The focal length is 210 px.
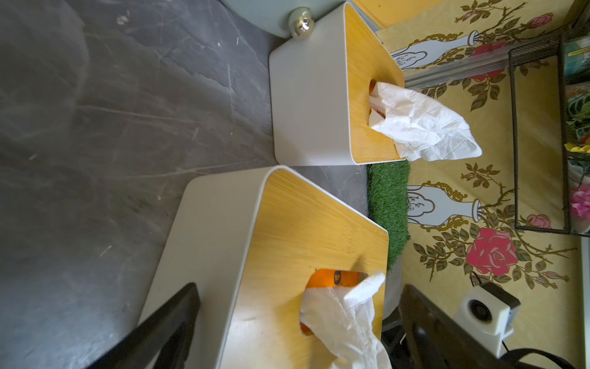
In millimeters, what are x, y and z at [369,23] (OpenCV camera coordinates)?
(74, -148, 210)

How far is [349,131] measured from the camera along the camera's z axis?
16.8 cm

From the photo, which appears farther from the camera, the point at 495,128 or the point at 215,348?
the point at 495,128

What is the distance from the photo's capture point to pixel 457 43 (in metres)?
0.59

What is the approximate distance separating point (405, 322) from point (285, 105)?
190 millimetres

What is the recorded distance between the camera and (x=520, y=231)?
570mm

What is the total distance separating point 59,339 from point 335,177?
0.31m

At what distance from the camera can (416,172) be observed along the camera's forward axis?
0.74 meters

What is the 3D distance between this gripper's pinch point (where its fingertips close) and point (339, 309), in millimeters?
46

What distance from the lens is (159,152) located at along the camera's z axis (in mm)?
146

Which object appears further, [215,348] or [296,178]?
[296,178]

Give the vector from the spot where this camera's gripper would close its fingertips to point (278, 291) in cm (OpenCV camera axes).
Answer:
(-0.9, 0.4, 1.0)

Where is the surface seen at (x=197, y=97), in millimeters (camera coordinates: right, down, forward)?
(-81, -62, 168)

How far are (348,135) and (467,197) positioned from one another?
69.5cm

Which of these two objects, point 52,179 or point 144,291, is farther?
point 144,291

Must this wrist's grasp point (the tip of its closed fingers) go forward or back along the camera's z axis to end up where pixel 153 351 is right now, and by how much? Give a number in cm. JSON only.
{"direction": "back", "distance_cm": 2.5}

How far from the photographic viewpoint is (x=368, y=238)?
192 mm

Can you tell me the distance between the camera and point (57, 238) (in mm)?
109

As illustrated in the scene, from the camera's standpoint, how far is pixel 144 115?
139 millimetres

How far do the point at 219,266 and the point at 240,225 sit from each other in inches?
0.83

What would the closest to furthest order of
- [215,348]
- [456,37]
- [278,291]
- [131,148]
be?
[215,348] → [278,291] → [131,148] → [456,37]

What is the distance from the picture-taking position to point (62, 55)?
4.38 inches

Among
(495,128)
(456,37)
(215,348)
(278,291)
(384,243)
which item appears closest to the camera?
(215,348)

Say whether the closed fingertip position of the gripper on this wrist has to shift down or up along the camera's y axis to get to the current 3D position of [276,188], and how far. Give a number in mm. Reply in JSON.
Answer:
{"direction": "up", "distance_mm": 46}

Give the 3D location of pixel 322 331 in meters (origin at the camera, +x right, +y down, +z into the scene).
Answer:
(0.015, 0.084, 0.122)

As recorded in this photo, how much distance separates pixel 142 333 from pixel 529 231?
84.7cm

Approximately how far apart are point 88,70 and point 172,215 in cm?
9.5
